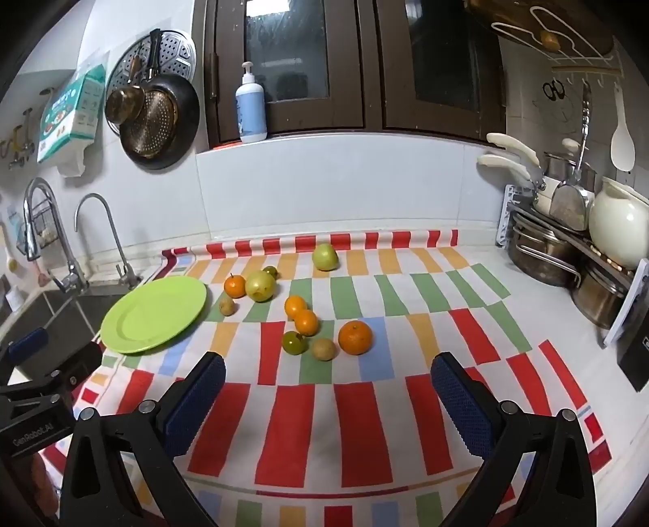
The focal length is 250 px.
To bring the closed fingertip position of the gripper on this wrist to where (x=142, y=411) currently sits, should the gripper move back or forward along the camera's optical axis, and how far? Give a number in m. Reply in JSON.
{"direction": "back", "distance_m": 0.076}

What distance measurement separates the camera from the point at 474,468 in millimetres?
149

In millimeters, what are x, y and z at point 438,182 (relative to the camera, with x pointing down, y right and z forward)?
(-215, 244, 486)

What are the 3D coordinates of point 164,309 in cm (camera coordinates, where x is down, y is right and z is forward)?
(5.3, -28.8, 37.2)

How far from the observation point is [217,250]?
53.1cm

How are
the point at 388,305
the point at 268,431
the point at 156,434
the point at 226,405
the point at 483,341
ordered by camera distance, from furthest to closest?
1. the point at 388,305
2. the point at 483,341
3. the point at 226,405
4. the point at 268,431
5. the point at 156,434

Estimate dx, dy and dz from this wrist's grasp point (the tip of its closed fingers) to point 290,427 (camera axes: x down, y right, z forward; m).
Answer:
(0.108, -0.037, 0.083)

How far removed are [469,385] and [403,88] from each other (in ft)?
1.974

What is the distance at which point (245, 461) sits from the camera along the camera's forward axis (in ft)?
0.579

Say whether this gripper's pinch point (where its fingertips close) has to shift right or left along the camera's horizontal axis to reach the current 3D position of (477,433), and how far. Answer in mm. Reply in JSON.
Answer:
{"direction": "right", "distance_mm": 48}

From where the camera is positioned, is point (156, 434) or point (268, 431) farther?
point (268, 431)

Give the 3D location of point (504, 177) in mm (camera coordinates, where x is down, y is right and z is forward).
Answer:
(-251, 437, 469)

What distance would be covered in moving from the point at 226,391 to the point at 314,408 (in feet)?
0.336

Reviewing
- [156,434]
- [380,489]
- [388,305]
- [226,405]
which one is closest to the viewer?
[156,434]

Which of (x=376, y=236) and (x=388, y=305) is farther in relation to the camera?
(x=376, y=236)

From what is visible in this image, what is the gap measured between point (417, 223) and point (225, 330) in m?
0.449

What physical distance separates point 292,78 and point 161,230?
481 millimetres

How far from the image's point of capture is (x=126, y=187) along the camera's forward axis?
45.1cm

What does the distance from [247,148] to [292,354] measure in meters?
0.407

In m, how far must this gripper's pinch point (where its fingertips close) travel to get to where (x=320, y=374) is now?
0.157

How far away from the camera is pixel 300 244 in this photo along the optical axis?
1.735 feet

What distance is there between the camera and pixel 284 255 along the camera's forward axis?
535 mm

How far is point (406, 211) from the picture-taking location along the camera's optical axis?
1.712ft

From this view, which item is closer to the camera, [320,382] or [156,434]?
[156,434]

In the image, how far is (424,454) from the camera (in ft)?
0.572

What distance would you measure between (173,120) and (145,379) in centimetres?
46.6

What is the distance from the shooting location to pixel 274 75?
0.418 meters
